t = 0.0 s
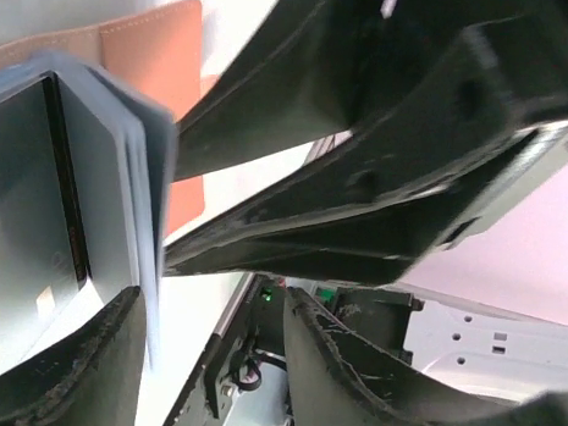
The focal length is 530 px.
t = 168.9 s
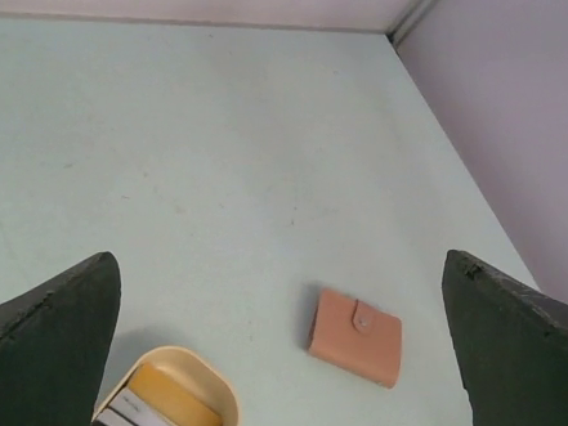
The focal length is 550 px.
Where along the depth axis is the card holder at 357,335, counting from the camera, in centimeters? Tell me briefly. I'd say 58.9 centimeters.
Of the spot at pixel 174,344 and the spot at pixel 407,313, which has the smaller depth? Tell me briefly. The spot at pixel 174,344 sits closer.
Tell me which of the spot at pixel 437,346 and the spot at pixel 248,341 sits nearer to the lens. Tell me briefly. The spot at pixel 248,341, I think.
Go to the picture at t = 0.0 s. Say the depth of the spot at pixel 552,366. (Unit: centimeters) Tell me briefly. Depth: 38.3 centimeters.
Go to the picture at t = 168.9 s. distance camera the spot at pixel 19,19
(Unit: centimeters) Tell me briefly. The spot at pixel 19,19 sits about 61.7 centimeters away.
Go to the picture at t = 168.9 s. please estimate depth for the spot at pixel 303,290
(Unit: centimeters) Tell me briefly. Roughly 61.6 centimeters from the viewpoint.
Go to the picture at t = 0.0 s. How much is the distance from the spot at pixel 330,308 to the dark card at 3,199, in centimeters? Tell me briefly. I get 36.6 centimeters.
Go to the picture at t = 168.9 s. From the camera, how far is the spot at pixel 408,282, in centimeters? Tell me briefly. 69.8 centimeters.
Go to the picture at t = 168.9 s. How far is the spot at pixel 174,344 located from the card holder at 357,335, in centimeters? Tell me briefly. approx 19.4 centimeters
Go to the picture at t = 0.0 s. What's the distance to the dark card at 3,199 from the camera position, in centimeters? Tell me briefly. The dark card at 3,199 sits about 15.6 centimeters away.
